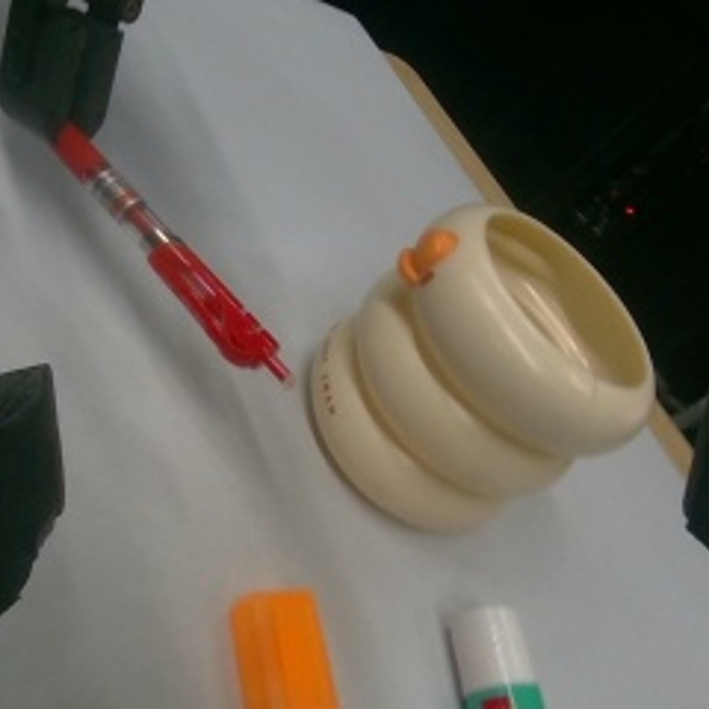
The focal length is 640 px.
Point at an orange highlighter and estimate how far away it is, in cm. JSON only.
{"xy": [273, 618], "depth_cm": 18.7}
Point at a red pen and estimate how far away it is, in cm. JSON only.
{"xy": [249, 347], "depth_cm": 19.5}
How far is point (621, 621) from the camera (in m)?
0.297
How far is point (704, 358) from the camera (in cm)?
158.5
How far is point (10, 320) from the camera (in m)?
0.216
